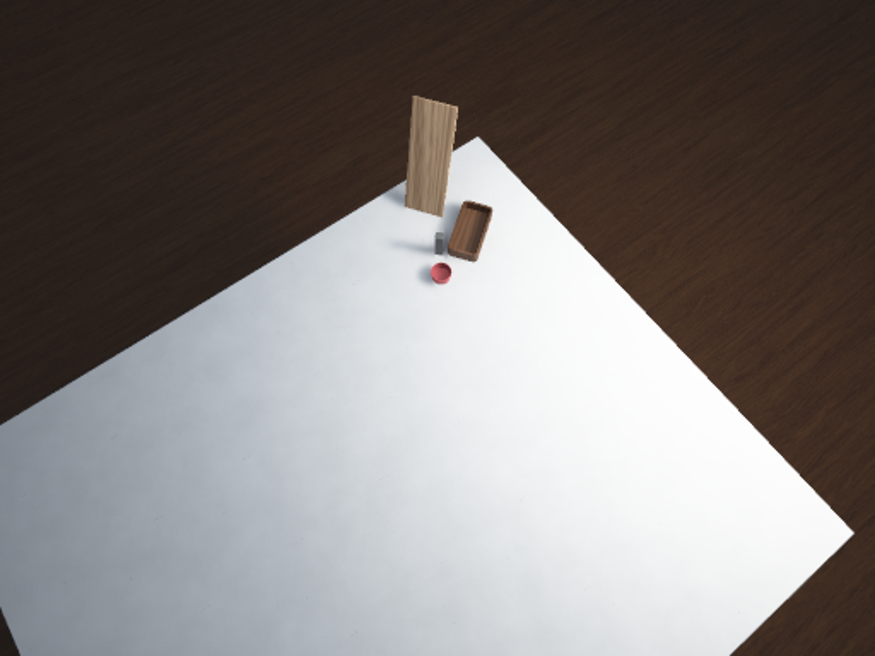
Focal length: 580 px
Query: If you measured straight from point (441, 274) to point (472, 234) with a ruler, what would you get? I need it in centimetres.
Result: 10.2
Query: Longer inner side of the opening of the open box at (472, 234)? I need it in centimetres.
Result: 10.5
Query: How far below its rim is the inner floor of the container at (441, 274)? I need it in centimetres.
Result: 1.7
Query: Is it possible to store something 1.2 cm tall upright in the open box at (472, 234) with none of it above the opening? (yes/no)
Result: yes
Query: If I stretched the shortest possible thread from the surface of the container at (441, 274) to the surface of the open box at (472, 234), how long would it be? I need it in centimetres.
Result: 2.8
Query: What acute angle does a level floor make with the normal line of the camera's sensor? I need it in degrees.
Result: 68
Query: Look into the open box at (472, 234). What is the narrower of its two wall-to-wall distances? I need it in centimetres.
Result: 5.1
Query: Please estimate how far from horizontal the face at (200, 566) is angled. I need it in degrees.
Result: 0
